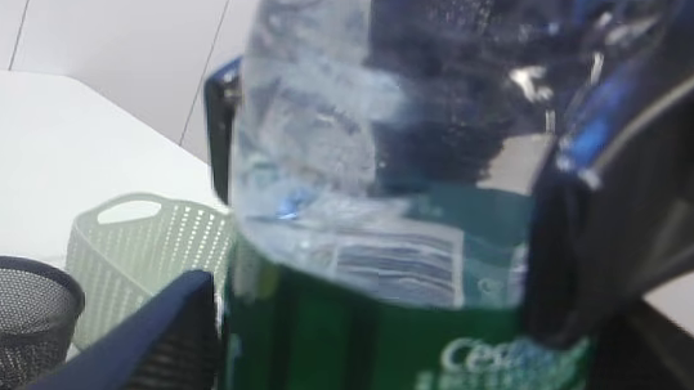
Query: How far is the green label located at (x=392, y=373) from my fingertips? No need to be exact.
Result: 44 mm.
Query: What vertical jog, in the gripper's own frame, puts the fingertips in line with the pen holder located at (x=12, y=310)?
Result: 165 mm down.
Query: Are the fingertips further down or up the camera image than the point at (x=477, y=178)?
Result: Down.
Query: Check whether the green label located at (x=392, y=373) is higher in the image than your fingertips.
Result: No.
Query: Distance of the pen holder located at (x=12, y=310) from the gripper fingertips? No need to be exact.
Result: 367 mm.
